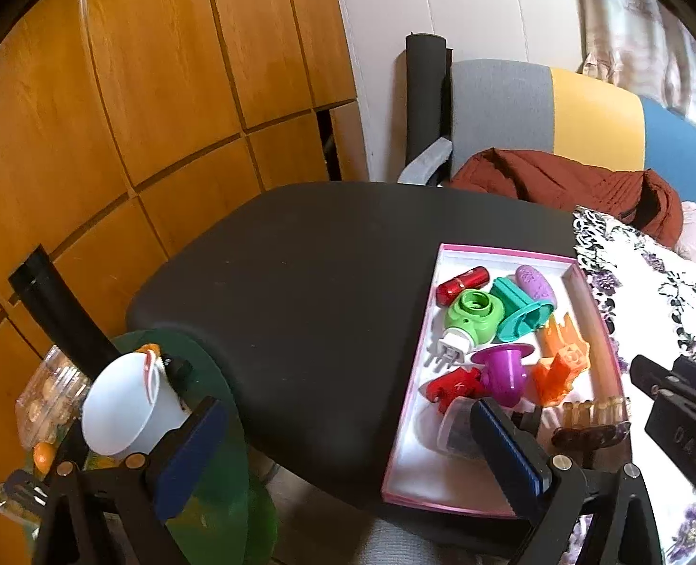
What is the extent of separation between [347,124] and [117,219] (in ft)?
3.398

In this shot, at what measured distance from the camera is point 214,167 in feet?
2.196

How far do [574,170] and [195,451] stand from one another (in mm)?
985

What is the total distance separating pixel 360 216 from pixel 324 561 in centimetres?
80.7

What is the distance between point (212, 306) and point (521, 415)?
378 millimetres

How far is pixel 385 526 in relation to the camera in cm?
19.4

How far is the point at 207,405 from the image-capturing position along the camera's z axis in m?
0.088

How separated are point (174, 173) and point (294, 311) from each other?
51.0 centimetres

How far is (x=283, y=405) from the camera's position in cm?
23.9

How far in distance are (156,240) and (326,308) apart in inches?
19.29

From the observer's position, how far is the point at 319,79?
94.9 cm

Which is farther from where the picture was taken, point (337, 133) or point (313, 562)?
point (337, 133)

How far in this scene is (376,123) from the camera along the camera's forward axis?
129.2 centimetres

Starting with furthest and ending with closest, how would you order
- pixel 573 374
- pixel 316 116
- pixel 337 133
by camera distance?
pixel 337 133 > pixel 316 116 > pixel 573 374

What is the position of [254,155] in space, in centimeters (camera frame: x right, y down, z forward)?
(-28.0, -38.9, 79.0)

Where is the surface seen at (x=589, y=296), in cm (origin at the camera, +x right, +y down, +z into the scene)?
(26.8, 0.7, 24.2)

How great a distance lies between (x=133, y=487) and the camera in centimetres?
4.4

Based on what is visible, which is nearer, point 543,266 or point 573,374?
point 573,374

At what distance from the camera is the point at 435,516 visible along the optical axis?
0.143 metres

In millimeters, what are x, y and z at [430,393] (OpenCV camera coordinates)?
(64, 86, 209)

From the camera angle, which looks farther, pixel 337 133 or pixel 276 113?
pixel 337 133

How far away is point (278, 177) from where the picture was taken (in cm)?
90.9

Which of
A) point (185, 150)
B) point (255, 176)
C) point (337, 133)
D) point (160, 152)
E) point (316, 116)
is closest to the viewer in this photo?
point (160, 152)
